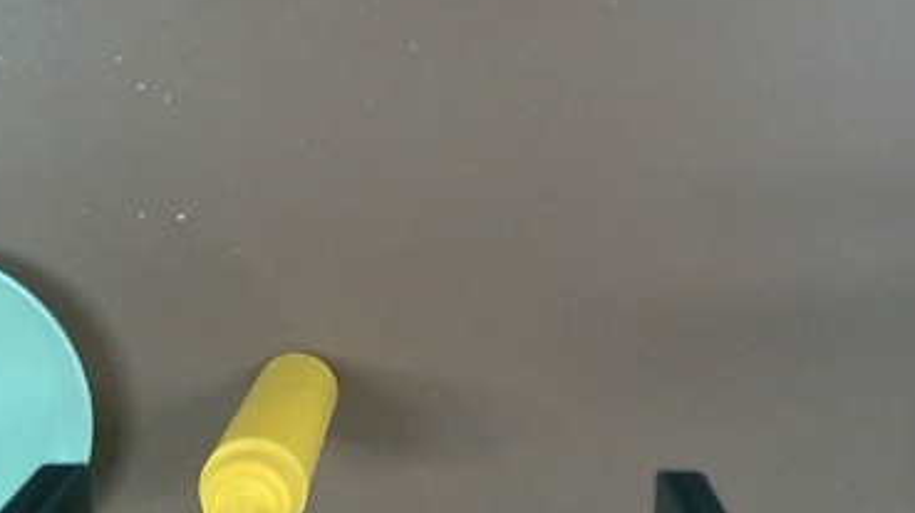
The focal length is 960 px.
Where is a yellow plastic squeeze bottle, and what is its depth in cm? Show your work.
Location: (254, 486)
Edges: (202, 498), (303, 510)
Span in the image = sqrt((303 - 202)**2 + (510 - 498)**2) = 102 px
Real span ~ 4.4 cm
Distance from the camera = focal length * real span / span in the image = 960 * 4.4 / 102 = 41.4 cm
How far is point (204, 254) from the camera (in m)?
0.551
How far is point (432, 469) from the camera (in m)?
0.561
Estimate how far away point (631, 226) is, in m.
0.543
